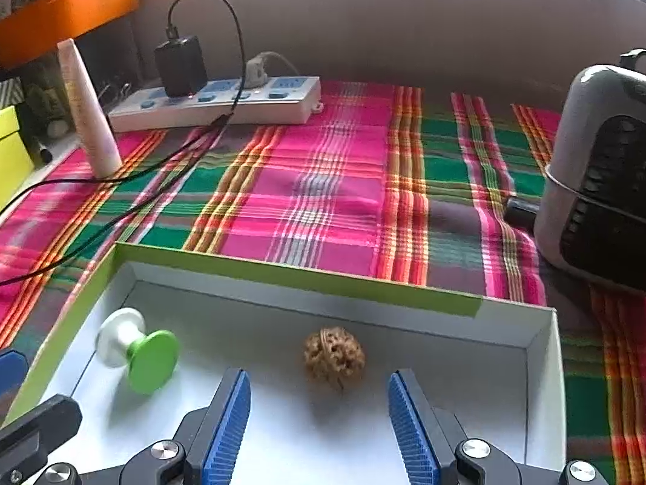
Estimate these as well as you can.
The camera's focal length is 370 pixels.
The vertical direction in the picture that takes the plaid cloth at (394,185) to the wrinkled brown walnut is down.
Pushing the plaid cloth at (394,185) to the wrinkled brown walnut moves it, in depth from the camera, closer
